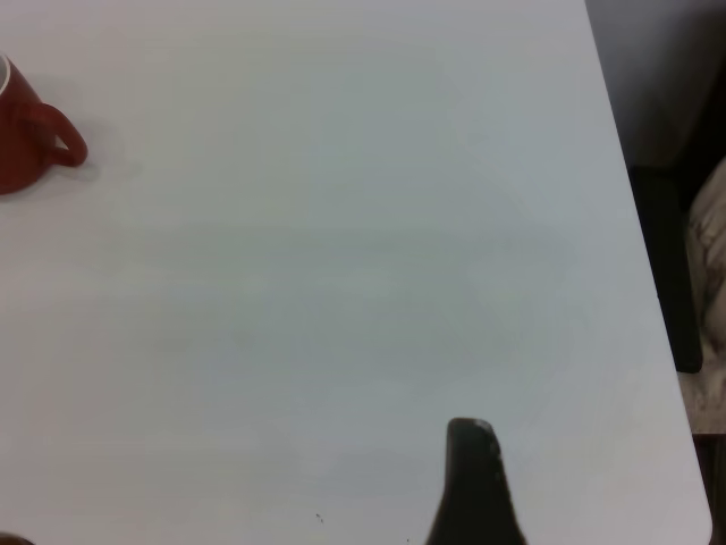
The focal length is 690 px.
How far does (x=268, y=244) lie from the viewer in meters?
0.548

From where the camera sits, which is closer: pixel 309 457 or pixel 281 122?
pixel 309 457

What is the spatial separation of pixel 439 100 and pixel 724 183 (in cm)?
42.2

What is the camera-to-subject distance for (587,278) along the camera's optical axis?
1.750 ft

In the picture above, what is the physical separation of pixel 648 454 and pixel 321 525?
224 mm

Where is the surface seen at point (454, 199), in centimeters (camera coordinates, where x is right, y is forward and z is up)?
(8.0, 56.9, 6.5)

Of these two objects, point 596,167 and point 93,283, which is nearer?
point 93,283

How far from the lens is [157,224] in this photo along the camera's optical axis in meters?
0.557

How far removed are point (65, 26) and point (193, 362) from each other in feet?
1.235

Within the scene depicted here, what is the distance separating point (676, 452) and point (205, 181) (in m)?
0.410

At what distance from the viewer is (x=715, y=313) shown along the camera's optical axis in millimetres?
787

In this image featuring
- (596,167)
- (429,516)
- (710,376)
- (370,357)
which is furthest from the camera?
(710,376)

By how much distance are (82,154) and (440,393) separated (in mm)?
347

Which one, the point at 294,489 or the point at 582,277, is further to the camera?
the point at 582,277

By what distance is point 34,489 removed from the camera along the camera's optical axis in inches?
18.05

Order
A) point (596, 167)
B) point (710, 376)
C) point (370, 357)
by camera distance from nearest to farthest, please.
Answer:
point (370, 357)
point (596, 167)
point (710, 376)

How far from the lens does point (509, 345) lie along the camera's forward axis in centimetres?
50.7

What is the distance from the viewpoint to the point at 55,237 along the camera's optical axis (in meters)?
0.550

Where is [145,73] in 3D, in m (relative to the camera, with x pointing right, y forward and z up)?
(-0.192, 0.634, 0.187)

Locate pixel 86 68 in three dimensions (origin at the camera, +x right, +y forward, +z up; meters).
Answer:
(-0.247, 0.636, 0.192)

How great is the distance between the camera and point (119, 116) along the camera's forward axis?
61.0cm

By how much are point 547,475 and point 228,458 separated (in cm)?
21.4

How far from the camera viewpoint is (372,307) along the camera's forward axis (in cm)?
52.2
